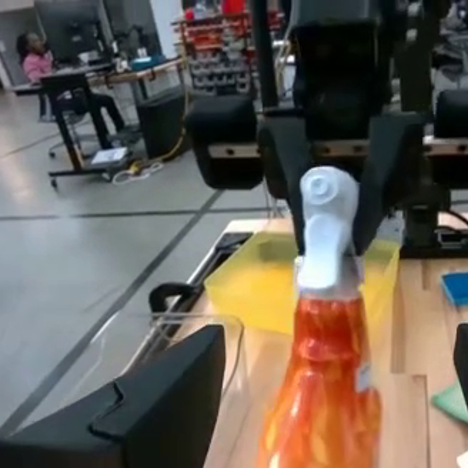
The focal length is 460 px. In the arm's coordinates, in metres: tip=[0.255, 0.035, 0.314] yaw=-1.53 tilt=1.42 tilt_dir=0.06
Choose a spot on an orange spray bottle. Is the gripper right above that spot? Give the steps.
Orange spray bottle: at (320, 434)
Going straight down, the gripper lands: below the image
Error right in the image: about -0.016 m
Error up in the image: about 0.070 m
Image right, in the arm's axes = (cos(yaw), sin(yaw)) = (cos(-1.53), sin(-1.53)) = (0.041, -0.999)
Image up, in the arm's axes = (-sin(yaw), cos(yaw)) = (0.999, 0.041)
Move = error right * image right + error up * image up = -0.016 * (0.041, -0.999) + 0.070 * (0.999, 0.041) = (0.069, 0.019) m
Goal = tip + move = (0.255, 0.035) + (0.069, 0.019) = (0.324, 0.054) m
Length of the move = sqrt(0.069^2 + 0.019^2) = 0.072 m
Lined up (within 0.02 m)? 0.072 >= 0.02, so no
